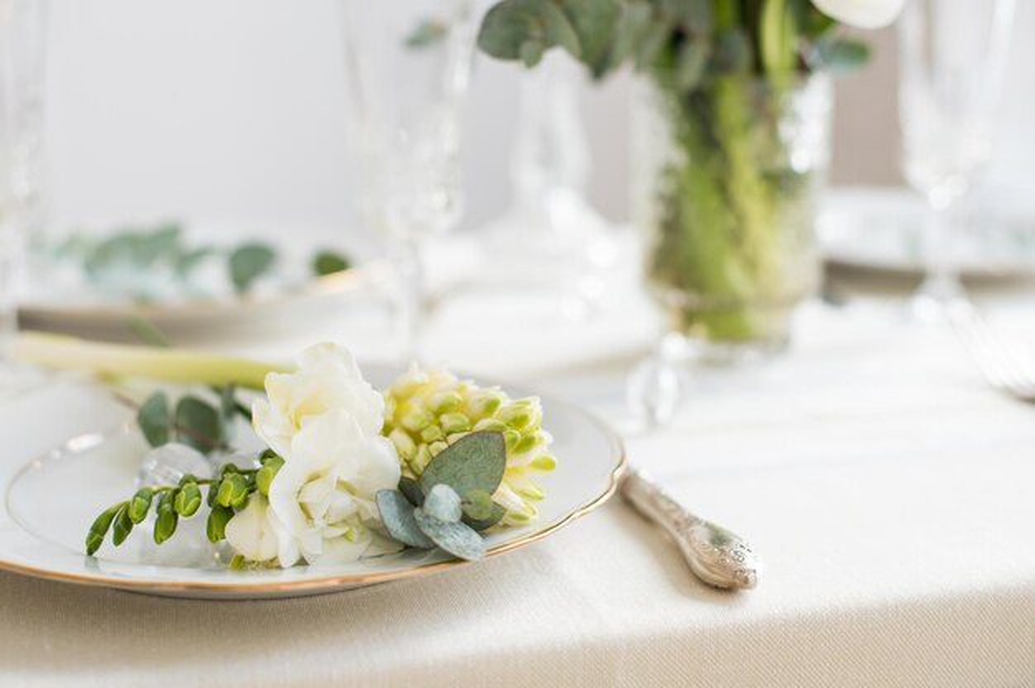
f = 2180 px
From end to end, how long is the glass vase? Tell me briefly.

Around 0.16 m, longest side.

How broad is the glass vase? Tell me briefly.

Best guess: 0.10 m.

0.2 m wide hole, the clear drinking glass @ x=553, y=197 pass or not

yes

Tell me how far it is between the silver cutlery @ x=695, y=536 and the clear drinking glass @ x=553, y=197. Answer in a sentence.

That's roughly 0.59 m.

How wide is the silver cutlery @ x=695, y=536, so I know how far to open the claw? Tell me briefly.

roughly 0.02 m

